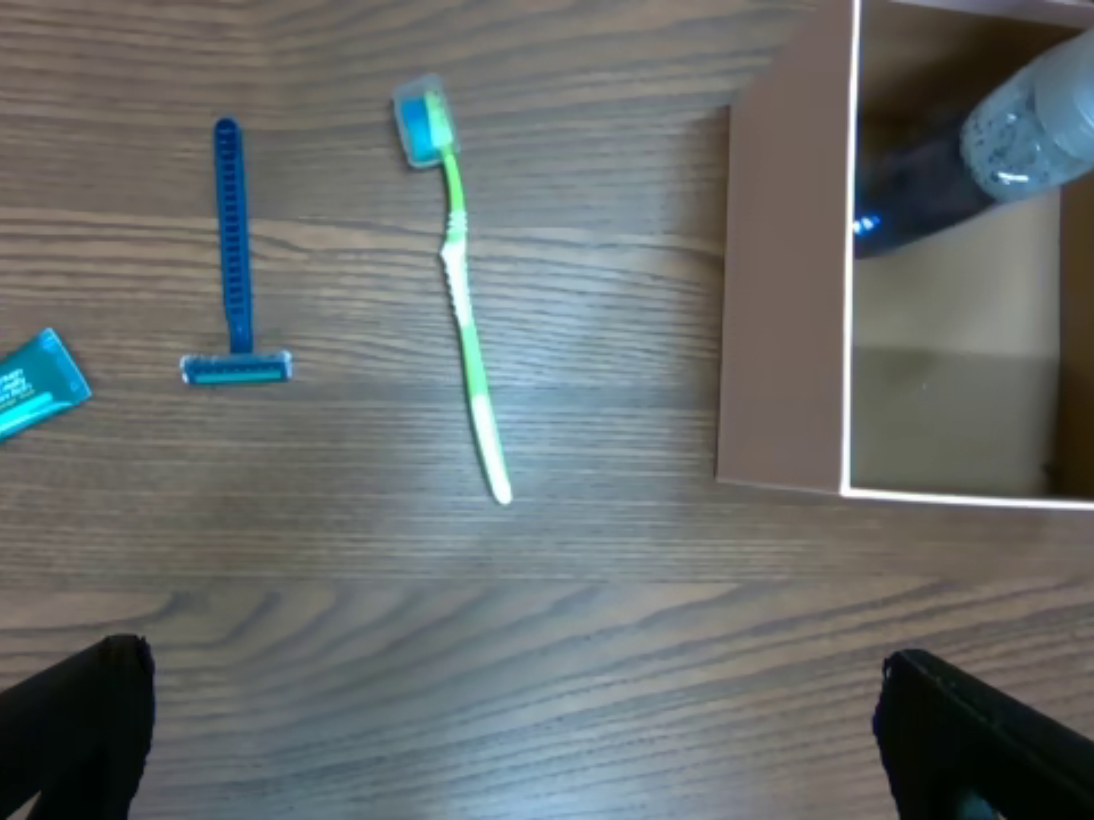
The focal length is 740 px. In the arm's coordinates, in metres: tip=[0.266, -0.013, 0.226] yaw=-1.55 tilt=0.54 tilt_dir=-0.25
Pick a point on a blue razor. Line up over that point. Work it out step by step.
Blue razor: pixel (231, 251)
Where the gripper would land: (434, 522)
Offset right in the image ≈ -0.088 m
Offset up in the image ≈ 0.115 m
Image right, in the arm's axes = (cos(yaw), sin(yaw)) = (cos(-1.55), sin(-1.55)) = (0.021, -1.000)
Image up, in the arm's axes = (-sin(yaw), cos(yaw)) = (1.000, 0.021)
Move = offset right * image right + offset up * image up = -0.088 * (0.021, -1.000) + 0.115 * (1.000, 0.021) = (0.113, 0.090) m
Target = tip + move = (0.266, -0.013) + (0.113, 0.090) = (0.379, 0.077) m
Distance to move = sqrt(0.113^2 + 0.090^2) = 0.144 m
Lined up to begin with (within 0.02 m)? 0.144 >= 0.02, so no
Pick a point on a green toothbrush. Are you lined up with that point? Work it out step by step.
Green toothbrush: pixel (468, 320)
Where the gripper would land: (434, 522)
Offset right in the image ≈ 0.014 m
Offset up in the image ≈ 0.089 m
Image right, in the arm's axes = (cos(yaw), sin(yaw)) = (cos(-1.55), sin(-1.55)) = (0.021, -1.000)
Image up, in the arm's axes = (-sin(yaw), cos(yaw)) = (1.000, 0.021)
Move = offset right * image right + offset up * image up = 0.014 * (0.021, -1.000) + 0.089 * (1.000, 0.021) = (0.089, -0.012) m
Target = tip + move = (0.266, -0.013) + (0.089, -0.012) = (0.355, -0.025) m
Distance to move = sqrt(0.089^2 + (-0.012)^2) = 0.090 m
Lined up (within 0.02 m)? 0.090 >= 0.02, so no
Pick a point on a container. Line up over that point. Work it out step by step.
Container: pixel (785, 297)
Where the gripper would land: (434, 522)
Offset right in the image ≈ 0.137 m
Offset up in the image ≈ 0.093 m
Image right, in the arm's axes = (cos(yaw), sin(yaw)) = (cos(-1.55), sin(-1.55)) = (0.021, -1.000)
Image up, in the arm's axes = (-sin(yaw), cos(yaw)) = (1.000, 0.021)
Move = offset right * image right + offset up * image up = 0.137 * (0.021, -1.000) + 0.093 * (1.000, 0.021) = (0.096, -0.135) m
Target = tip + move = (0.266, -0.013) + (0.096, -0.135) = (0.362, -0.148) m
Distance to move = sqrt(0.096^2 + (-0.135)^2) = 0.166 m
Lined up to begin with (within 0.02 m)? 0.166 >= 0.02, so no
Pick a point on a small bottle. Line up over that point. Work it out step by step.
Small bottle: pixel (1031, 137)
Where the gripper would land: (434, 522)
Offset right in the image ≈ 0.198 m
Offset up in the image ≈ 0.139 m
Image right, in the arm's axes = (cos(yaw), sin(yaw)) = (cos(-1.55), sin(-1.55)) = (0.021, -1.000)
Image up, in the arm's axes = (-sin(yaw), cos(yaw)) = (1.000, 0.021)
Move = offset right * image right + offset up * image up = 0.198 * (0.021, -1.000) + 0.139 * (1.000, 0.021) = (0.143, -0.195) m
Target = tip + move = (0.266, -0.013) + (0.143, -0.195) = (0.409, -0.208) m
Distance to move = sqrt(0.143^2 + (-0.195)^2) = 0.242 m
Lined up to begin with (within 0.02 m)? 0.242 >= 0.02, so no
